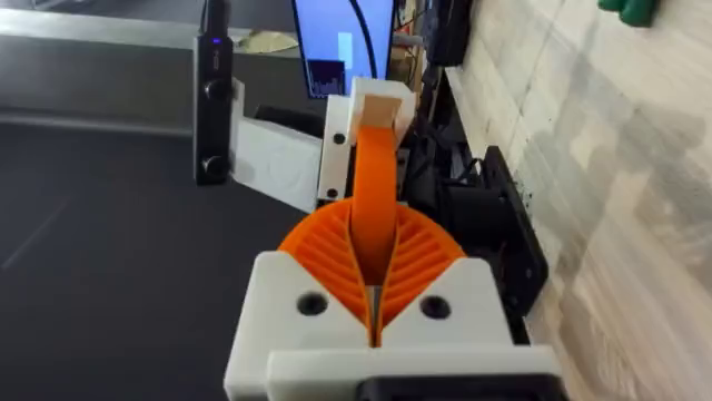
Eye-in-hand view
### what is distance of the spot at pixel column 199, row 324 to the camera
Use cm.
204.0 centimetres

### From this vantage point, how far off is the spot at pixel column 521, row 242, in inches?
15.0 inches

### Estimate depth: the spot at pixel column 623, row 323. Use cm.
24.7 centimetres

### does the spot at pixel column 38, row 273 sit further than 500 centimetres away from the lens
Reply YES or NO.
NO

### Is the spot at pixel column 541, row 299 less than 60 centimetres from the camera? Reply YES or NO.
YES

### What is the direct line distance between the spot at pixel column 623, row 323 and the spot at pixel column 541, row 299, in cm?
11.0 centimetres

